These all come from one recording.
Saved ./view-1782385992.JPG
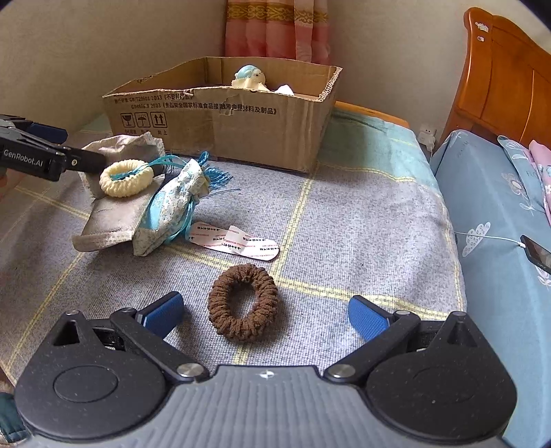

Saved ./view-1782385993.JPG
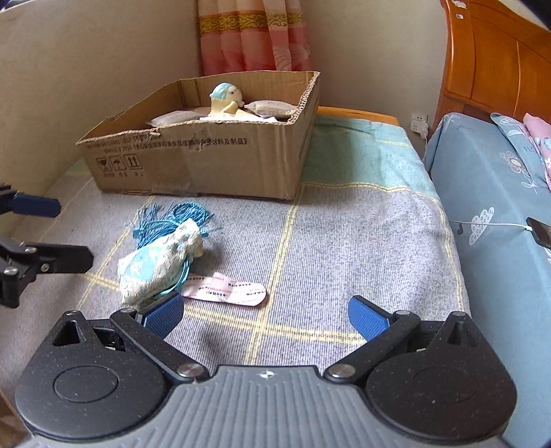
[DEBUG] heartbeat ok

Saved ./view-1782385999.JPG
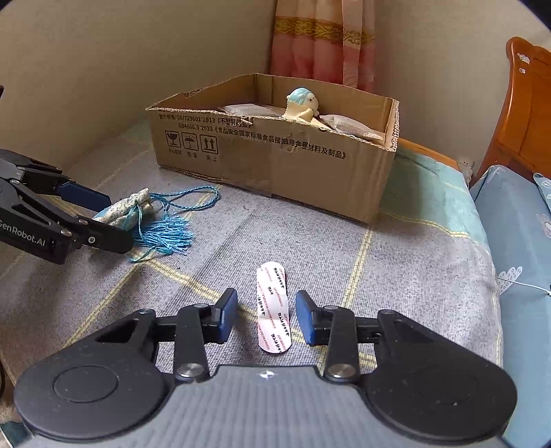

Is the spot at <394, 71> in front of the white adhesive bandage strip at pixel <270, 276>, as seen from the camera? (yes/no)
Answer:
No
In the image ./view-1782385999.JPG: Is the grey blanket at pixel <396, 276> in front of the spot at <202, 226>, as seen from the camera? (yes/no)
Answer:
Yes
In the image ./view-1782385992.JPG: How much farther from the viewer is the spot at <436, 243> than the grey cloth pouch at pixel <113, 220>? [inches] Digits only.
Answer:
1.1
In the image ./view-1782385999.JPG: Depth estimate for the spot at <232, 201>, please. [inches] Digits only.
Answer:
9.4
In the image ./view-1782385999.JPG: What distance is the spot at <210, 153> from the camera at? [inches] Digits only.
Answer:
9.2
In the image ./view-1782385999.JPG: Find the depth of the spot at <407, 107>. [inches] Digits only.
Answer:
35.3
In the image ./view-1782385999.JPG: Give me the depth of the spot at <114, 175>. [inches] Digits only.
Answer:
10.7
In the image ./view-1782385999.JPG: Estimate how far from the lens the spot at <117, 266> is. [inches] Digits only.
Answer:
7.1
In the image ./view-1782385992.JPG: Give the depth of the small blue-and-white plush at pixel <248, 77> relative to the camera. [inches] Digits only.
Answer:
13.7
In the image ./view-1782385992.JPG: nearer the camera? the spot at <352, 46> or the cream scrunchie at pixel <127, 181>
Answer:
cream scrunchie at pixel <127, 181>
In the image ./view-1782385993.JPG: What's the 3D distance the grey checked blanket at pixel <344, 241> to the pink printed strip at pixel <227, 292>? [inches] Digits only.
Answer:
3.8
